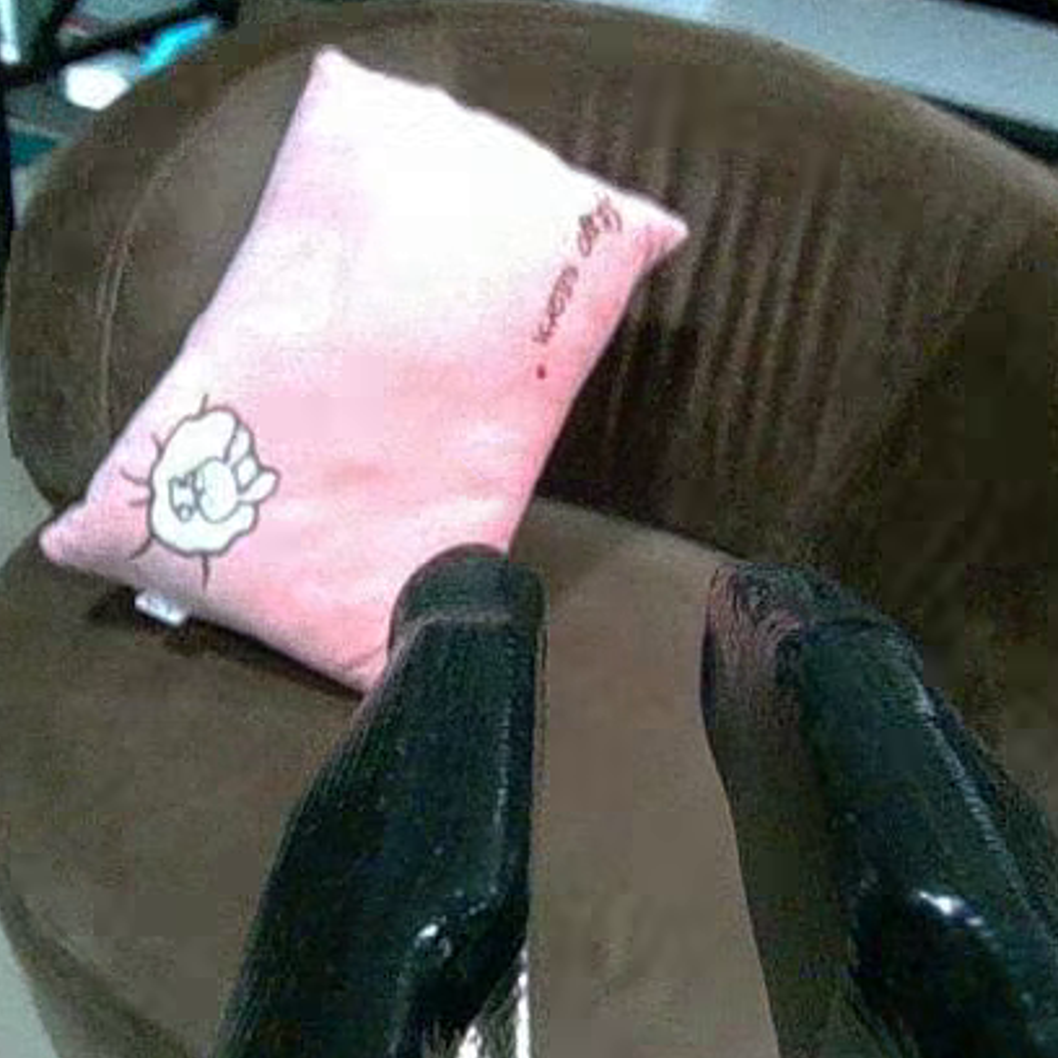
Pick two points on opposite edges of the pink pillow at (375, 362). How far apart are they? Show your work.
Real size ≈ 36.4 cm
Edges: (228, 623), (509, 127)
Apparent size = √((509 - 228)² + (623 - 127)²) = 570 px
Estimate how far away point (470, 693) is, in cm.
6.8
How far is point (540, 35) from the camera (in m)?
0.809
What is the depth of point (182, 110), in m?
0.701
